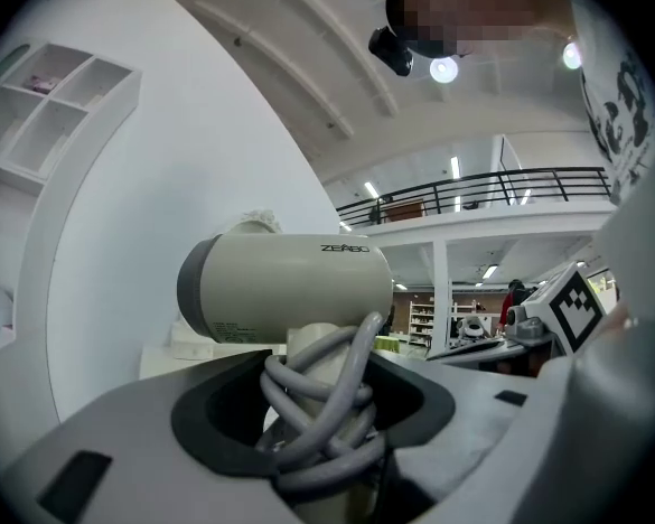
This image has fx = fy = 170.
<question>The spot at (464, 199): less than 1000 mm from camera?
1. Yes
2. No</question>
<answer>2.</answer>
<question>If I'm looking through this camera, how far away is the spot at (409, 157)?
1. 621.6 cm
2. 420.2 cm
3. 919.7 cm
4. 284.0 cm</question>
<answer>2.</answer>
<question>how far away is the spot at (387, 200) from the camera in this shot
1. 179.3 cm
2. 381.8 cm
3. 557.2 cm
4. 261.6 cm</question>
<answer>2.</answer>
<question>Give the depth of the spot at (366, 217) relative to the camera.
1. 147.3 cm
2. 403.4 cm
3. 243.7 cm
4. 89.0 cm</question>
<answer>2.</answer>
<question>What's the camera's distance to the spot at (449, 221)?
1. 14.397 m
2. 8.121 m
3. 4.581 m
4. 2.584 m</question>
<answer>4.</answer>
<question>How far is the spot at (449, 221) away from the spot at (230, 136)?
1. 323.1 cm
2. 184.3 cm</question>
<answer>1.</answer>
